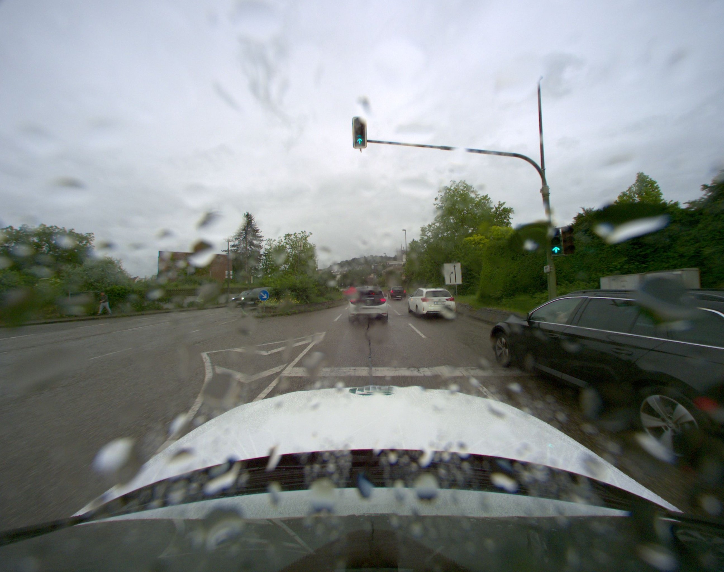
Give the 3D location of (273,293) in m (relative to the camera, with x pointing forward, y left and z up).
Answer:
(17.33, 5.96, -0.57)

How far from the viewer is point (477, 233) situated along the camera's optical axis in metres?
32.9

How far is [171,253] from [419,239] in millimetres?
49026

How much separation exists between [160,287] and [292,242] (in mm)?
44405

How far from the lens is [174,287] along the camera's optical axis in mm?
27451

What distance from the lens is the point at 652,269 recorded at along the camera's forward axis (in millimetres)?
7480

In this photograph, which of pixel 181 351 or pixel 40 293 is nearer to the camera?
pixel 181 351

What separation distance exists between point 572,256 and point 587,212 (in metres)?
1.72

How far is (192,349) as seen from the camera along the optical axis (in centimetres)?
689

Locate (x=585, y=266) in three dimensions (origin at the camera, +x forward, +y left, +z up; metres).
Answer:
(9.30, -7.51, 0.60)

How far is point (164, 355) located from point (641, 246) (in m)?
13.2

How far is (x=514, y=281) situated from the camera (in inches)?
493

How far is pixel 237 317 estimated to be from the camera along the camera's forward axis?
13.9 m

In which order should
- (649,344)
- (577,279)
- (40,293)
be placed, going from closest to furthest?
(649,344)
(577,279)
(40,293)

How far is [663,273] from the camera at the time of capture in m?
6.58

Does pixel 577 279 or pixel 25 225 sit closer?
pixel 577 279

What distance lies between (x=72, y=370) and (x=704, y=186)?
581 inches

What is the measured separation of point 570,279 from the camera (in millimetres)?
9923

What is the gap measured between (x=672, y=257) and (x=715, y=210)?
125 centimetres

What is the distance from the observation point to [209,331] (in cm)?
982

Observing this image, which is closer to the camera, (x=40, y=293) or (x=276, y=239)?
(x=40, y=293)

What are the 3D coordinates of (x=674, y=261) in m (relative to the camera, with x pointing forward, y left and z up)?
(6.96, -7.89, 0.58)

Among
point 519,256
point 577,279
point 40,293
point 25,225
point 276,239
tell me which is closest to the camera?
point 577,279
